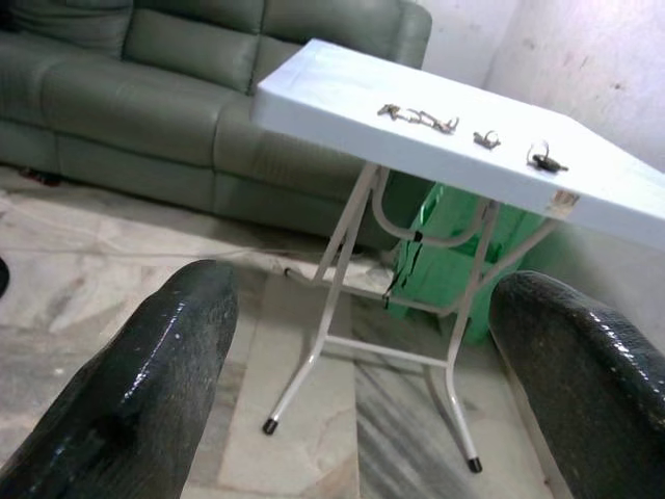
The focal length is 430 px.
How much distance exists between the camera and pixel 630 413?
2.38 inches

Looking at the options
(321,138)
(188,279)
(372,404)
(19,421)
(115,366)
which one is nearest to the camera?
(115,366)

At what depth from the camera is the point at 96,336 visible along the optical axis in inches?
39.85

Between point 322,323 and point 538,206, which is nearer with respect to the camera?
point 538,206

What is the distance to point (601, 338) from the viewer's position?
7.0 centimetres

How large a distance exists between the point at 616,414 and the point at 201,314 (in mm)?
68

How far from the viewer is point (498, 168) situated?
50.7 centimetres

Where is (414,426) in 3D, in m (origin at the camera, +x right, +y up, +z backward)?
(0.179, -0.445, -1.050)

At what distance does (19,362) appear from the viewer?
2.971 ft

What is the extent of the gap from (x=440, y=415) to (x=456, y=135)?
2.615ft

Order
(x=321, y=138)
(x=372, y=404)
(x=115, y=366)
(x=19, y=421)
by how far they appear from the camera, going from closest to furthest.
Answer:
(x=115, y=366) → (x=321, y=138) → (x=19, y=421) → (x=372, y=404)

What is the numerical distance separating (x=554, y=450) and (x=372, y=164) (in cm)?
76.0

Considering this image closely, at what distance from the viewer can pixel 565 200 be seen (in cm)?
51.8

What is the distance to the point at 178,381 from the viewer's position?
6.6cm

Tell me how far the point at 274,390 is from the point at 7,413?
53.0cm

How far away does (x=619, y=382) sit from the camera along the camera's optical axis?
0.207ft

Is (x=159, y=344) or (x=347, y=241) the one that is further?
(x=347, y=241)

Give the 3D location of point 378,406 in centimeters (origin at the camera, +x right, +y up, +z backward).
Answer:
(9.3, -40.4, -107.0)

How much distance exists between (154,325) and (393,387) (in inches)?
44.91

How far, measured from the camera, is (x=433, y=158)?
0.504 metres

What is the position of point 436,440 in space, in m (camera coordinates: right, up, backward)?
(0.233, -0.473, -1.038)

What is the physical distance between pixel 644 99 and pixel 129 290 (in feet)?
4.765

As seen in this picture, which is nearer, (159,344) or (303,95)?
(159,344)
